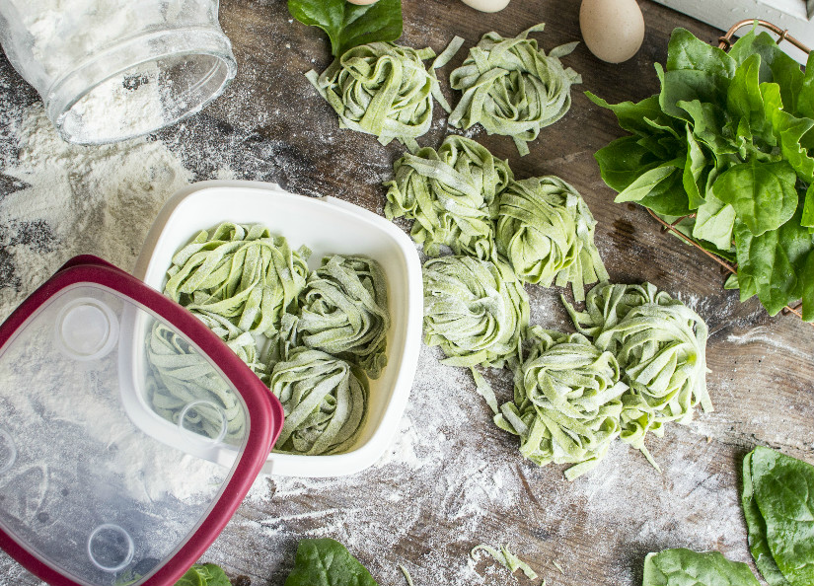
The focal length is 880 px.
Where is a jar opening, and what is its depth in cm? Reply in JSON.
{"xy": [145, 99], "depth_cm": 55.1}
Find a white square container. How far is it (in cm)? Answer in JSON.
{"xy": [324, 241], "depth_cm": 55.8}
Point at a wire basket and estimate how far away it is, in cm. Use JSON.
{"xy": [675, 223], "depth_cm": 60.1}
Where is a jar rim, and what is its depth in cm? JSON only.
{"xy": [134, 60], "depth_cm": 49.8}
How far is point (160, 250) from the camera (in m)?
0.495
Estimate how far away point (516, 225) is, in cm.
58.2
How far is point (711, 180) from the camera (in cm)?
51.0
